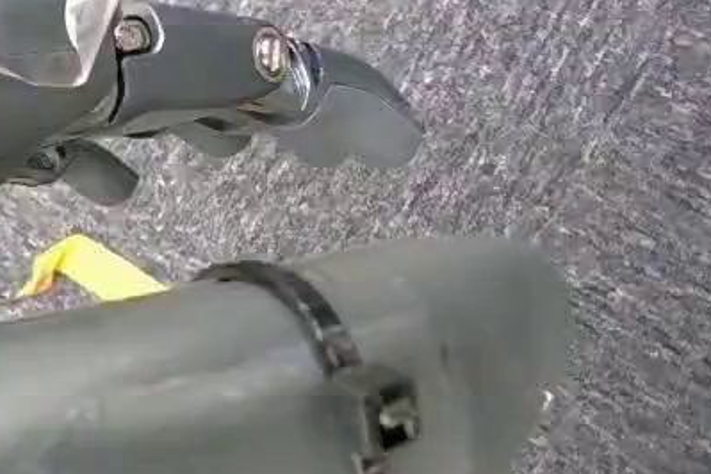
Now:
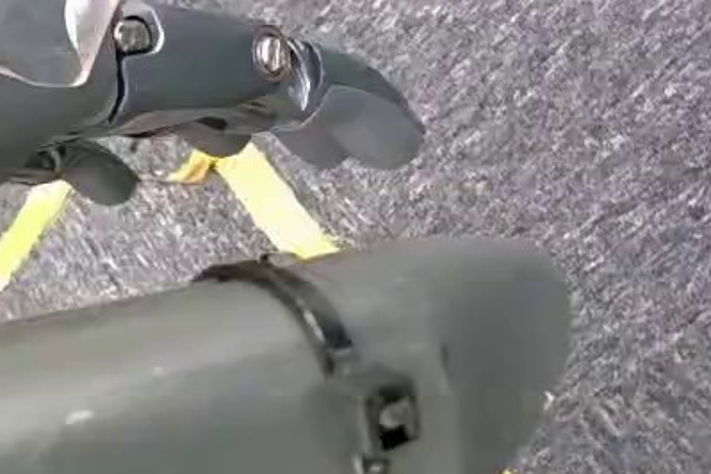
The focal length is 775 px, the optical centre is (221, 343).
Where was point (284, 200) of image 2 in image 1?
[133, 279]
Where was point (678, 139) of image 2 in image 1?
[448, 115]
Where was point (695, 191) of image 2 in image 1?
[479, 152]
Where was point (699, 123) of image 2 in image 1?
[460, 97]
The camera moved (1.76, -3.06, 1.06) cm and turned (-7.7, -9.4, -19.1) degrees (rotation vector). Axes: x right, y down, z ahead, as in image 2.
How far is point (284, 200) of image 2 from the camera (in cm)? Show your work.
Same point in image 1: (133, 279)
Lens distortion: small
Corrected for the turn = (133, 279) rotated by (7.7, 9.4, 19.1) degrees = (302, 170)
Disparity in y = 170 - 200 = -30 px
Pixels from centre = 170 - 343 = -173 px
Depth = (focal length * move down - pixels from centre * move ahead) / disparity = (775 * (-3.06) - (-173) * 1.06) / (-30) = (-2371.5 - (-183.38)) / (-30) = -2188.12 / (-30) = 72.9 cm
